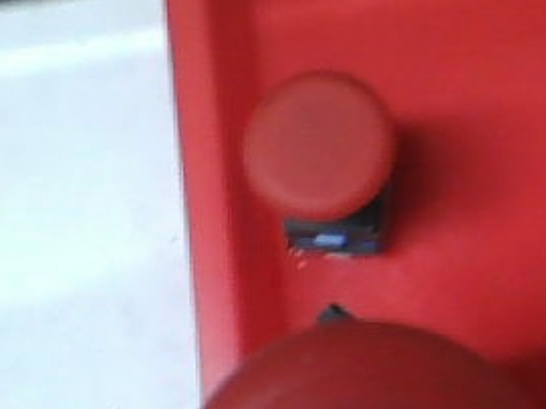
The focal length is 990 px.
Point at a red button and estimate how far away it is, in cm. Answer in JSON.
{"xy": [321, 131], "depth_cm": 24.9}
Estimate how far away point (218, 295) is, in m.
0.292
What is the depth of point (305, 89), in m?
0.251
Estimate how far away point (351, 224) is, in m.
0.280
